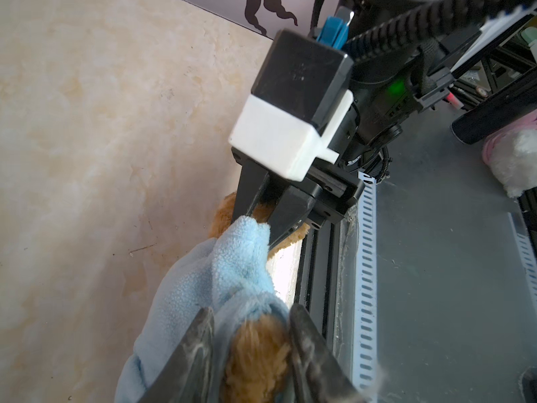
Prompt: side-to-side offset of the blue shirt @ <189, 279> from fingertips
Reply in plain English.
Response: From here, 3.4 cm left.

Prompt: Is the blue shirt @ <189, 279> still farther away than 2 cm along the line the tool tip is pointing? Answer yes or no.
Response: yes

